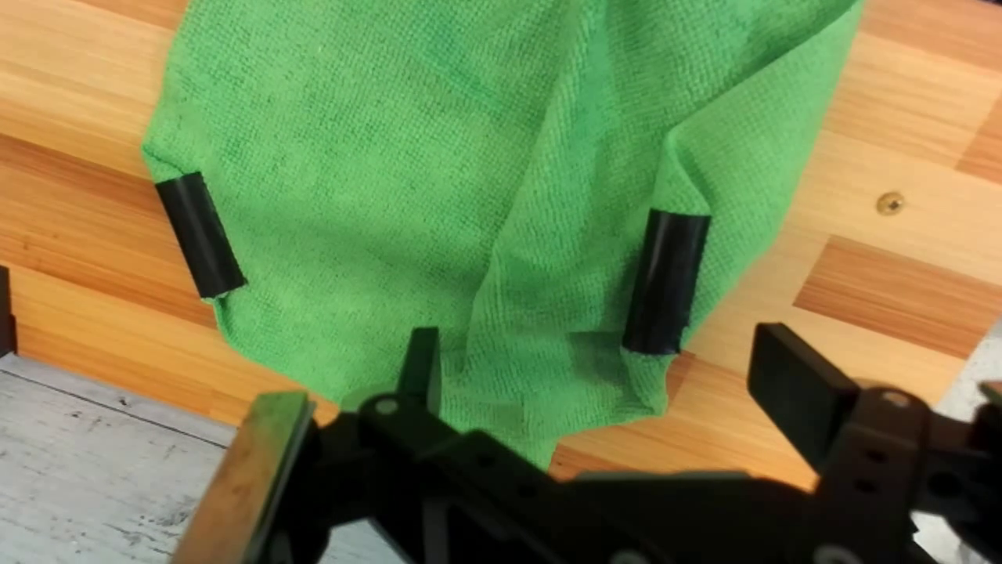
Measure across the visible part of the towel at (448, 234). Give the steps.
True span ≈ 21.8 cm
Edge pixels: (176, 234), (776, 234)
Span in the image = 776 - 176 = 600 px
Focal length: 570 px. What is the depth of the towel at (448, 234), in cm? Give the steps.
Distance = focal length · true span / span in the image = 570 · 21.8 / 600 = 20.7 cm
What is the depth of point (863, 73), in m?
0.179
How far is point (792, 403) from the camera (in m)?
0.137
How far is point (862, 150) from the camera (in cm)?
18.6
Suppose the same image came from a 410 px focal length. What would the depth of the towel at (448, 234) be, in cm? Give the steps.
Distance = focal length · true span / span in the image = 410 · 21.8 / 600 = 14.9 cm
